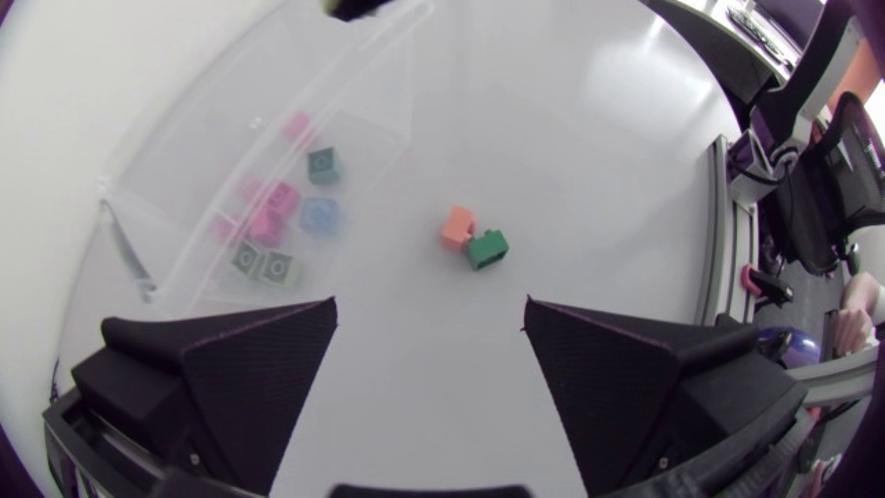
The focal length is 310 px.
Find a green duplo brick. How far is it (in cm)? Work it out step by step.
Position in the image: (487, 248)
Edge pixels: (467, 258), (506, 239)
Apparent size = √((506 − 467)² + (258 − 239)²) = 43 px
Actual size ≈ 3.7 cm
Distance from the camera = focal length × actual size / apparent size = 310 × 3.7 / 43 = 26.7 cm
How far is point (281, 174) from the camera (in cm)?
14.6
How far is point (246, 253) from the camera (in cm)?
18.7
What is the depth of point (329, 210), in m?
0.312
